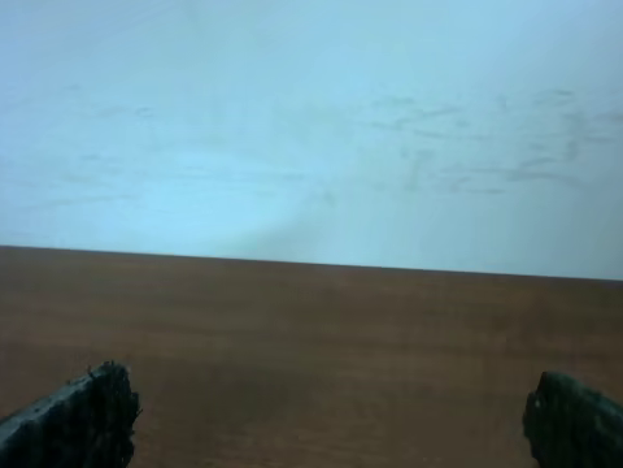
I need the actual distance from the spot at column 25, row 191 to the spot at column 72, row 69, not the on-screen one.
0.214 metres
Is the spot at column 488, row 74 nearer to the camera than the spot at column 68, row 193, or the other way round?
The spot at column 488, row 74
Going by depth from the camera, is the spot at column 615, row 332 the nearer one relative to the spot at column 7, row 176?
Yep
